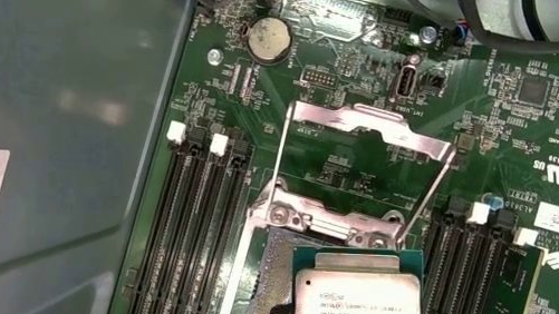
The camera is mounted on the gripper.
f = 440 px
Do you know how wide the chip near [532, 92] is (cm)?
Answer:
1.2 cm.
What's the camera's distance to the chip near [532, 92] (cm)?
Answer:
19.9 cm.
